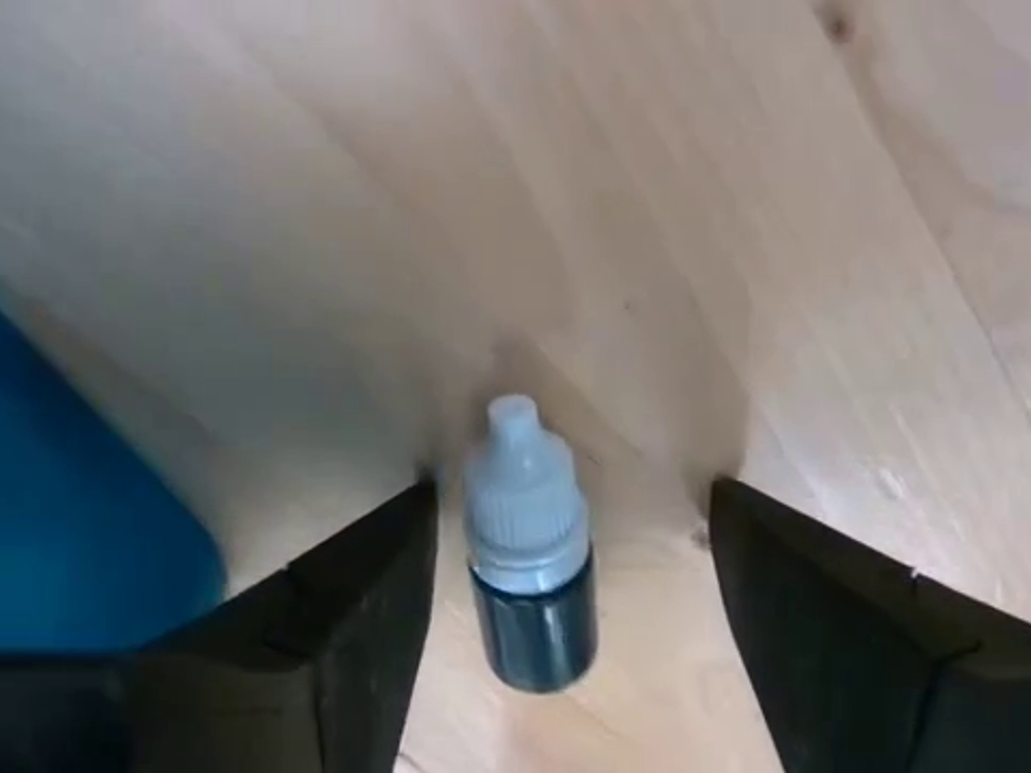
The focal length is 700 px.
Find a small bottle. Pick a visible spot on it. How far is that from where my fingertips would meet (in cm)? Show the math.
Where the fingertips would meet: at (584, 515), depth: about 11.0 cm
Small bottle: at (525, 501), depth: about 8.6 cm
Ahead = object depth - fingertip depth = 8.6 - 11.0 = -2.4 cm
Right of the fingertips: about -0.9 cm
Down from the fingertips: about -0.6 cm
Total distance = sqrt(ahead^2 + right^2 + down^2) = sqrt((-2.4)^2 + (-0.9)^2 + (-0.6)^2) = 2.6 cm
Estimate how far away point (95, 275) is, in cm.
8.9
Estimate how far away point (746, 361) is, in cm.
9.7
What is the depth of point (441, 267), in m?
0.089
